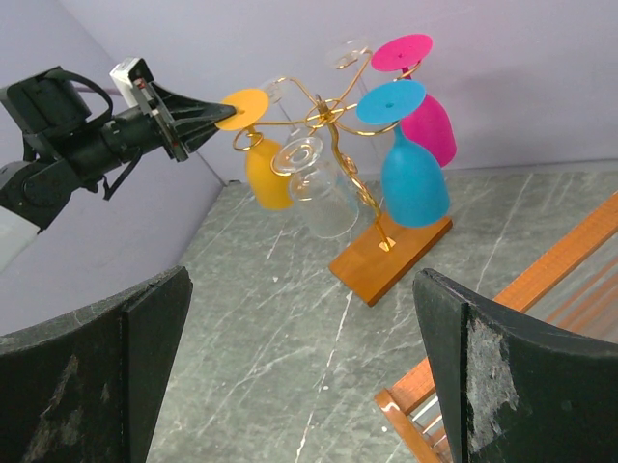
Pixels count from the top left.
* **point column 55, row 428 or point column 405, row 431 nearer camera:** Point column 55, row 428
* **point column 285, row 150 distance from lens:** 42.8 centimeters
* **point column 442, row 358 to point column 288, row 114 straight line:** 76.3 centimeters
